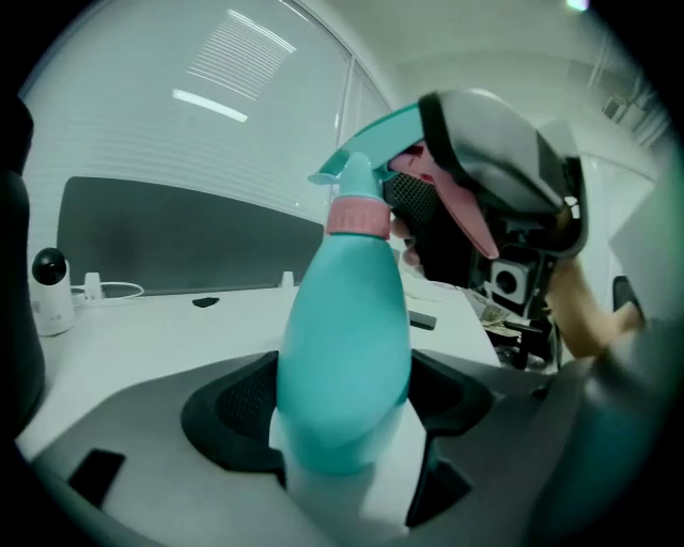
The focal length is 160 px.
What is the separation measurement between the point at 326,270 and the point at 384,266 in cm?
2.5

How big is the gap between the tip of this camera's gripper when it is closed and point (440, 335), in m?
0.256

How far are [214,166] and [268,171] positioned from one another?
0.594 feet

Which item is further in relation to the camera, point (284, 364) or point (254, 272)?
point (254, 272)

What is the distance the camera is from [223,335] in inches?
7.67

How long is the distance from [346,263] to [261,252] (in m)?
0.467

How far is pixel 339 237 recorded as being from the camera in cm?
7.1

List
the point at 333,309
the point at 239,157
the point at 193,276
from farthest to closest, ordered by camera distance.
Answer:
the point at 239,157
the point at 193,276
the point at 333,309

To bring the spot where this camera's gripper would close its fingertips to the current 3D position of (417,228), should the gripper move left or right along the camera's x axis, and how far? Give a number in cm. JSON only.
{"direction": "right", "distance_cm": 4.3}

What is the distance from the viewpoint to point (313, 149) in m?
0.587

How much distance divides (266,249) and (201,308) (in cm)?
26.0

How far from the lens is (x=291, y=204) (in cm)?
56.5

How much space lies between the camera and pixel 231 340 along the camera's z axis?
19.0cm

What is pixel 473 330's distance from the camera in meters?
0.302

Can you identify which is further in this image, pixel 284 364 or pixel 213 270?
pixel 213 270

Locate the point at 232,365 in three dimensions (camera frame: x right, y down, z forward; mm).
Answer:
(-46, 39, 54)

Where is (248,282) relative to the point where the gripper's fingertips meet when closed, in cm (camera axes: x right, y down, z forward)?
(-28.5, -2.7, 32.9)

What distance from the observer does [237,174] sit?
0.393 m

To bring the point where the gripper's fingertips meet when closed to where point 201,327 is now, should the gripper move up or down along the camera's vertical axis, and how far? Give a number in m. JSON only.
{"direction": "down", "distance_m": 0.031}

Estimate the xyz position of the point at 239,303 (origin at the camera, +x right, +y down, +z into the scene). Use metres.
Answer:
(-0.230, 0.068, 0.326)

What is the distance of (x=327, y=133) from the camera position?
62.5cm

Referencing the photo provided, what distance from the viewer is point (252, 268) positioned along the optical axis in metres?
0.443

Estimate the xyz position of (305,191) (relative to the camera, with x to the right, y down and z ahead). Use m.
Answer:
(-0.148, -0.332, 0.602)

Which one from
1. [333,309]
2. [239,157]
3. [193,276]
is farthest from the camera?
[239,157]

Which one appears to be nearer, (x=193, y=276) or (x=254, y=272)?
(x=193, y=276)

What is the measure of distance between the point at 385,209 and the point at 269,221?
1.567 feet

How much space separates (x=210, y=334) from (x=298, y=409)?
0.221 m
